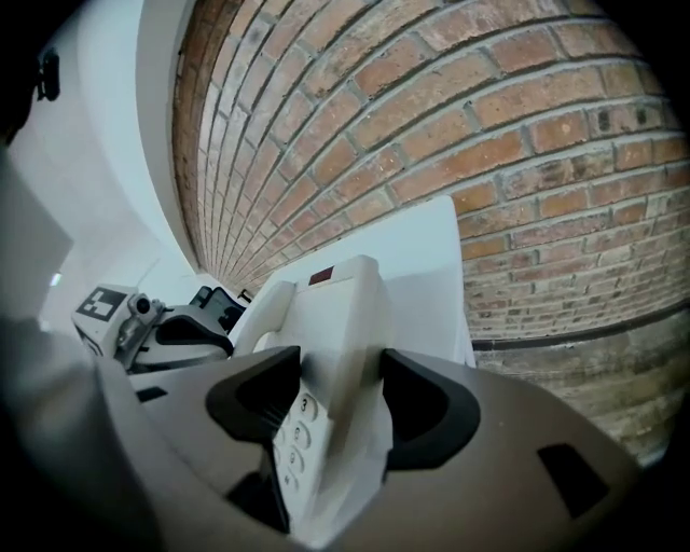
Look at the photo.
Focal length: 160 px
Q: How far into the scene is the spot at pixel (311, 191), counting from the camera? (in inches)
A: About 13.8 inches from the camera.
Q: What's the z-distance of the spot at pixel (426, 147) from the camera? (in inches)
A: Its depth is about 7.8 inches.
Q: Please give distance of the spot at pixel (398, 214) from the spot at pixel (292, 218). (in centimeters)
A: approx 29.7 centimeters
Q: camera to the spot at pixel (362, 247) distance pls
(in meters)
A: Roughly 0.338 meters.
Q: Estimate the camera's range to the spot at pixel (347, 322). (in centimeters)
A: About 8.6 centimeters from the camera.
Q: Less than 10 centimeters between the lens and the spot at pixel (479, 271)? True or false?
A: False.
